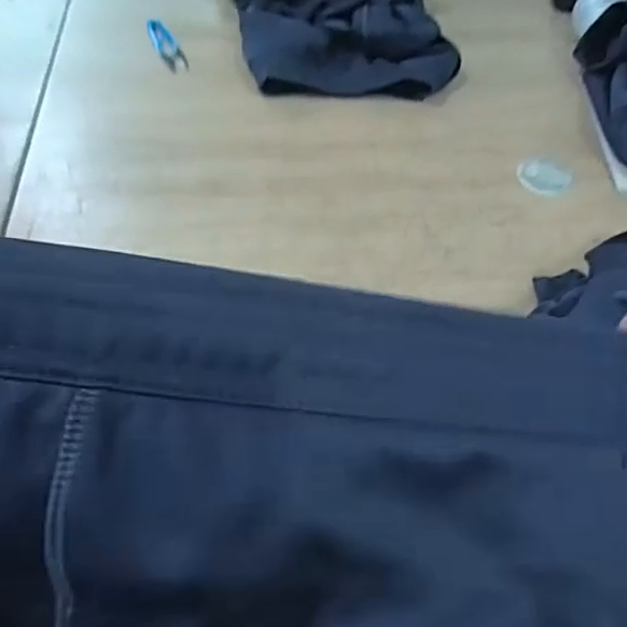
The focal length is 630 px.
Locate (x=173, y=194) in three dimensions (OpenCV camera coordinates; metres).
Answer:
(-0.153, -0.125, 0.726)

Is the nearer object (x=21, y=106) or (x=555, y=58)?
(x=21, y=106)

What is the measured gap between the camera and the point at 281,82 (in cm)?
83.8

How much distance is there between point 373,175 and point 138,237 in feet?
0.892

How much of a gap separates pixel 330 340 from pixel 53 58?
84.8cm

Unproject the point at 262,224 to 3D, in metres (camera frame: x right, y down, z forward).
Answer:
(-0.054, -0.089, 0.697)

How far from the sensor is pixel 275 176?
2.440 ft

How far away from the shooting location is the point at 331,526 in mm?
164

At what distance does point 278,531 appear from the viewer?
0.525 ft

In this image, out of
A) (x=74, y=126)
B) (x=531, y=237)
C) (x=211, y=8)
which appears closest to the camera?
(x=531, y=237)

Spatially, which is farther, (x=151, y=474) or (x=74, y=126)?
(x=74, y=126)

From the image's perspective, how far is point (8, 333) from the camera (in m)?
0.161

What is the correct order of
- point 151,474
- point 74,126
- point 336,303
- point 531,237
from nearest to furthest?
point 151,474, point 336,303, point 531,237, point 74,126

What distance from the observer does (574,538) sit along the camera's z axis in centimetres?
17.5

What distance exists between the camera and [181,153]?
77.2cm

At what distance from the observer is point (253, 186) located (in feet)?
2.404

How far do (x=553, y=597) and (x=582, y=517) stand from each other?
1.01 inches

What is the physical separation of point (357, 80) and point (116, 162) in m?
0.321

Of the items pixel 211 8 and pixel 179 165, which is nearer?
pixel 179 165

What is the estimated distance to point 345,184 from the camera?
28.94 inches

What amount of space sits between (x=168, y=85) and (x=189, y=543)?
0.797m

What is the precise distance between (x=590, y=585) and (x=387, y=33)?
0.797 meters

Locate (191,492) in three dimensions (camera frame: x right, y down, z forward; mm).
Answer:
(-31, 46, 157)
